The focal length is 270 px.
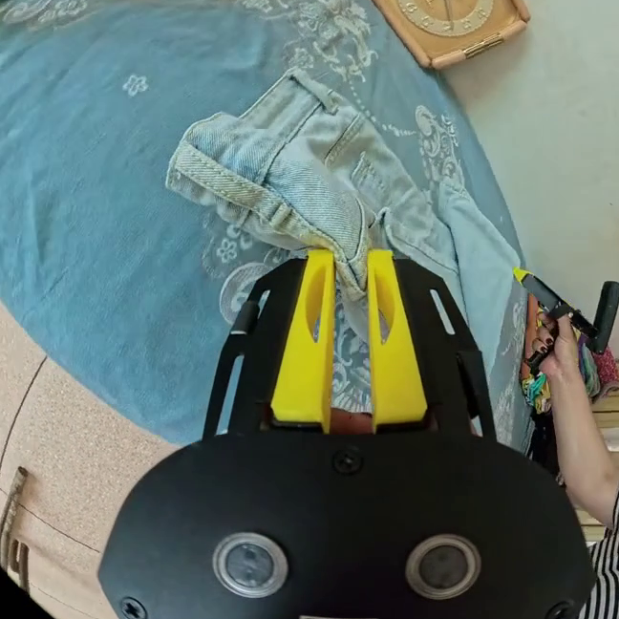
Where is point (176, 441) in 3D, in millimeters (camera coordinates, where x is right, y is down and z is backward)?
(-108, 108, -193)

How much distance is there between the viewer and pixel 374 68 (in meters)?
0.306

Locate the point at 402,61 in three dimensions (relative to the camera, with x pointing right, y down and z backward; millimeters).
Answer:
(169, -479, -354)

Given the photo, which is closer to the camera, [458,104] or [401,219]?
[401,219]

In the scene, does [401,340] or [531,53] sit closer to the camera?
[401,340]

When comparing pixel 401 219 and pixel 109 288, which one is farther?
pixel 401 219

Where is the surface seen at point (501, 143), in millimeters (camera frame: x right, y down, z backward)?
(544, -458, -538)

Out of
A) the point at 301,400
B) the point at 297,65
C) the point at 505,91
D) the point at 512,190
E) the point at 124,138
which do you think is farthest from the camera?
the point at 512,190

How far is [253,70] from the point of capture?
198mm

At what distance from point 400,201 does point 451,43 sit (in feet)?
1.515

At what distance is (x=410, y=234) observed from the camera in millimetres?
338

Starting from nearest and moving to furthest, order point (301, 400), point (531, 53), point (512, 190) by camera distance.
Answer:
point (301, 400) < point (531, 53) < point (512, 190)

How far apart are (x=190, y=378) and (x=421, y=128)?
51.0 centimetres

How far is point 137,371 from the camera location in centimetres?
16.9

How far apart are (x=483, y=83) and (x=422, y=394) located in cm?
80.9

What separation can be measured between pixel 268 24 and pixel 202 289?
31.2cm

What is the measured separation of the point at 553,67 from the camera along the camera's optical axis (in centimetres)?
27.9

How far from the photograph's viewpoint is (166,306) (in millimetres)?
177

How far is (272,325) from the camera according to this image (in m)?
0.088

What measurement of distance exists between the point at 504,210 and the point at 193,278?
88.9cm

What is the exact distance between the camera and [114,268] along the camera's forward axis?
15.4 cm

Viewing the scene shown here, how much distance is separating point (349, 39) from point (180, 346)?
46.8 cm

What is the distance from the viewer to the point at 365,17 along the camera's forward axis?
290 mm
